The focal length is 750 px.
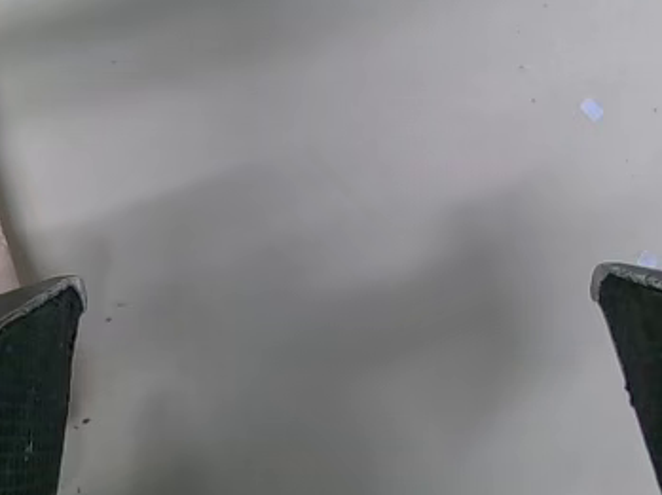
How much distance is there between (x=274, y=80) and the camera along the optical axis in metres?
0.147

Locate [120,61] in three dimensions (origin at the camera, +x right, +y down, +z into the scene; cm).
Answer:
(-3.9, -3.5, 13.6)

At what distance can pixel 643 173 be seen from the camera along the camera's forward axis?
0.576ft

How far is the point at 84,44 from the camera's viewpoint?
13.4 centimetres

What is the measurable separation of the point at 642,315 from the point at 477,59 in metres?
0.087

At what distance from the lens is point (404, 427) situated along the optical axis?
13.8 cm

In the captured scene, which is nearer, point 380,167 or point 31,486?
point 31,486

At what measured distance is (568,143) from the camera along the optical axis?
170mm

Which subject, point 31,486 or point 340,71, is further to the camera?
point 340,71

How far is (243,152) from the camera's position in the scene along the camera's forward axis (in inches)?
5.55

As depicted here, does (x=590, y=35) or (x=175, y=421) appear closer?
(x=175, y=421)

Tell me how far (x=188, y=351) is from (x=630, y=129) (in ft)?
0.377

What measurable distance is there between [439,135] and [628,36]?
2.45 inches

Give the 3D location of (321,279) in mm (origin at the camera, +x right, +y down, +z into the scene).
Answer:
(-2, 6, 140)

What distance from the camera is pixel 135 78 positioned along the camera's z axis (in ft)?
0.447

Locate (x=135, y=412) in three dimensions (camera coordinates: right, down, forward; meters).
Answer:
(-0.032, 0.027, 0.120)

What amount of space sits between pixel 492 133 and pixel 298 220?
50 mm

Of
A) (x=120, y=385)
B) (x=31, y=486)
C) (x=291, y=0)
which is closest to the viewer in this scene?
(x=31, y=486)

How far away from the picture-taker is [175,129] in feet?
0.449

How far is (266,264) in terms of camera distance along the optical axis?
137mm

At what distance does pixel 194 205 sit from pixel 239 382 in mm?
33

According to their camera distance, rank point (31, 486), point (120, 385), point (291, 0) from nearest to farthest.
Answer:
point (31, 486) < point (120, 385) < point (291, 0)
